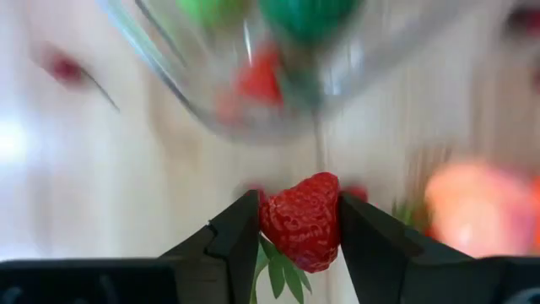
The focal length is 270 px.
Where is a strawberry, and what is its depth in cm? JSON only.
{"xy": [297, 212], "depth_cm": 9.2}
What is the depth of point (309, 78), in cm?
18.5
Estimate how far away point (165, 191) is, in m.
0.20
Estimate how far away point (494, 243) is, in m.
0.14
